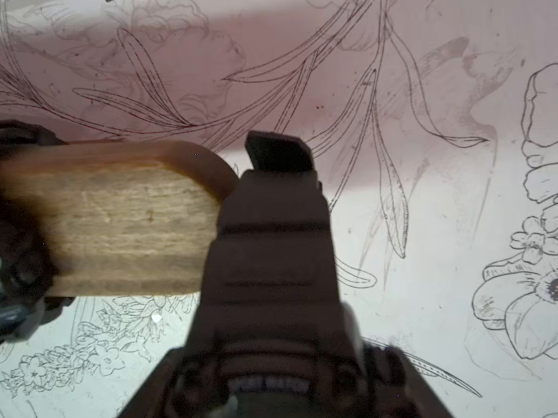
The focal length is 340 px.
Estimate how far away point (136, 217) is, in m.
0.108
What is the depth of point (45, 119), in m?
0.197
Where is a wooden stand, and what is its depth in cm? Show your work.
Pixel: (125, 201)
Edge pixels: (111, 141), (114, 294)
Apparent size = sqrt((114 - 111)^2 + (294 - 141)^2) = 153 px
Actual size ≈ 4.9 cm
Distance = focal length * actual size / apparent size = 340 * 4.9 / 153 = 10.9 cm
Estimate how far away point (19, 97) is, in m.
0.197
